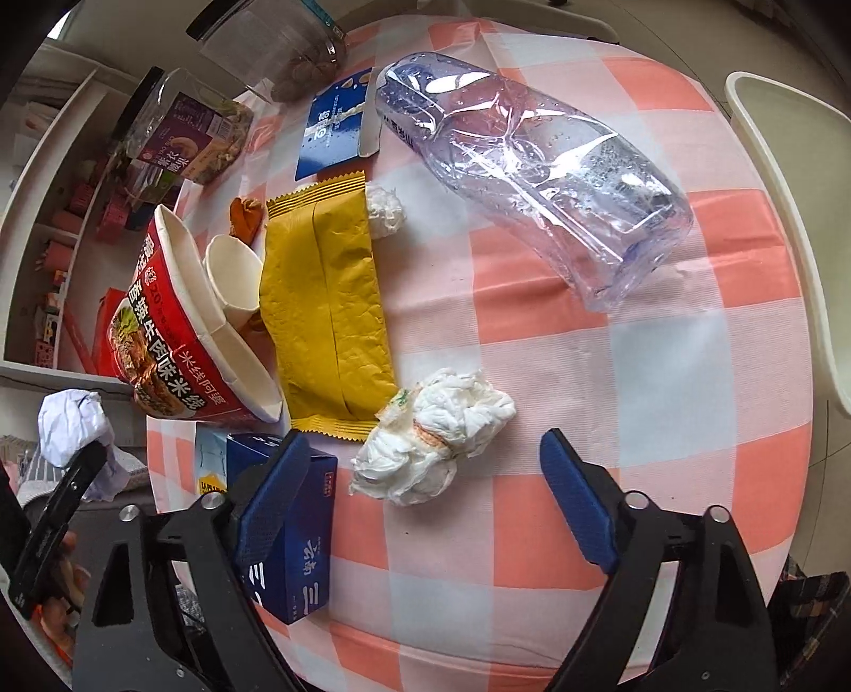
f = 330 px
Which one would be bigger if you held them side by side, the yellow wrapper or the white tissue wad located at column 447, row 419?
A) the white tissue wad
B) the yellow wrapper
B) the yellow wrapper
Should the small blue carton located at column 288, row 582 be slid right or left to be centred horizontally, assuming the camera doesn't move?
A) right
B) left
A) right
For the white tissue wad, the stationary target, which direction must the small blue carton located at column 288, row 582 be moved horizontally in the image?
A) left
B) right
B) right
